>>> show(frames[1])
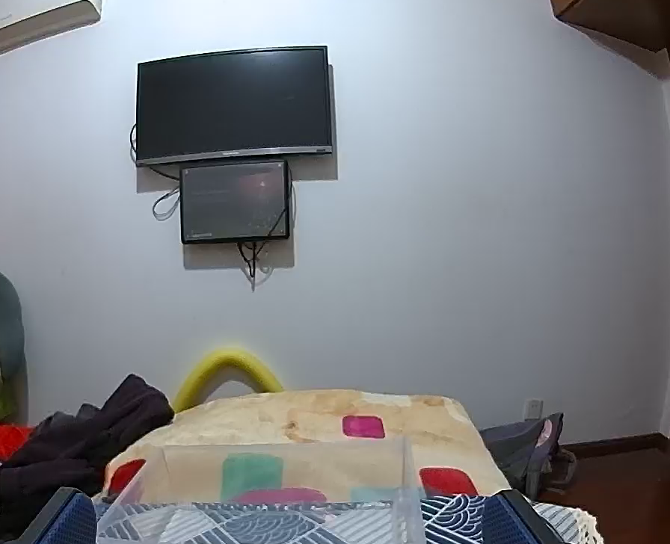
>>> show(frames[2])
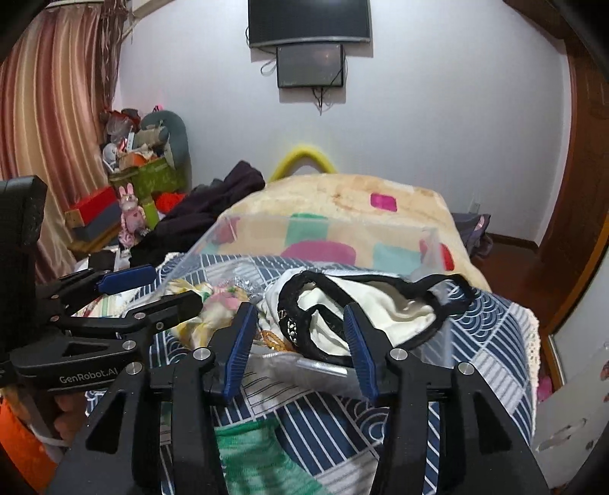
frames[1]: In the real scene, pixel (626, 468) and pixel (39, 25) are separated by 331 cm, point to point.
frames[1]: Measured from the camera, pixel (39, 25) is 153 cm away.
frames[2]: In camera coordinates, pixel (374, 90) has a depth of 111 cm.
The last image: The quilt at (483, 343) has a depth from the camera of 17 cm.
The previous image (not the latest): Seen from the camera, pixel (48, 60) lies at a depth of 161 cm.
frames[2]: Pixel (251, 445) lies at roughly 13 cm from the camera.
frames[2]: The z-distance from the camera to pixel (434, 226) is 60 cm.
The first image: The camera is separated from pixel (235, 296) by 171 cm.
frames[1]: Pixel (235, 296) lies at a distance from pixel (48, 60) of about 138 cm.
